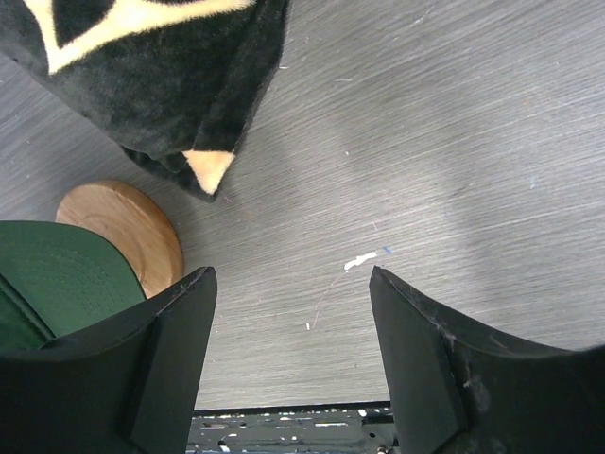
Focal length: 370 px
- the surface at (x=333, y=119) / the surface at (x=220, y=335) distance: 26.1 cm
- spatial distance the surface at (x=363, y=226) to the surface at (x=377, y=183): 3.8 cm
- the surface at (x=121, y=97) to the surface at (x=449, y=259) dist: 26.4 cm
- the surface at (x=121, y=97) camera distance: 24.2 cm
